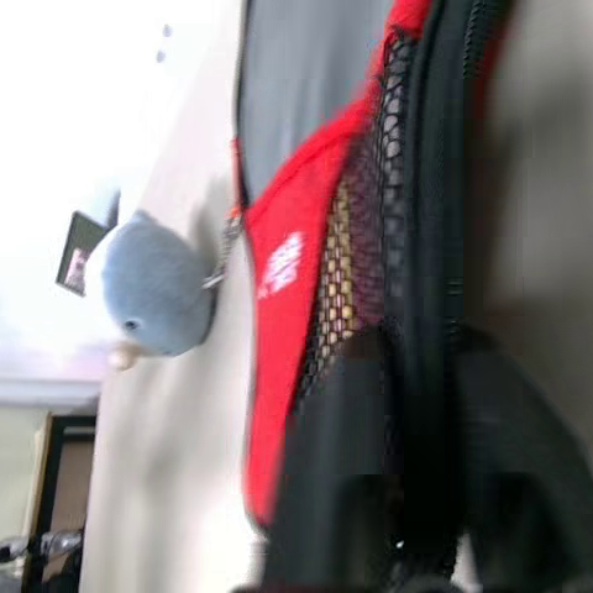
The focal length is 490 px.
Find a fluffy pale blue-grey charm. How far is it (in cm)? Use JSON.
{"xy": [157, 302], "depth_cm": 30.2}
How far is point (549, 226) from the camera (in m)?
0.10
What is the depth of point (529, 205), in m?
0.11
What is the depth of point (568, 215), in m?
0.10
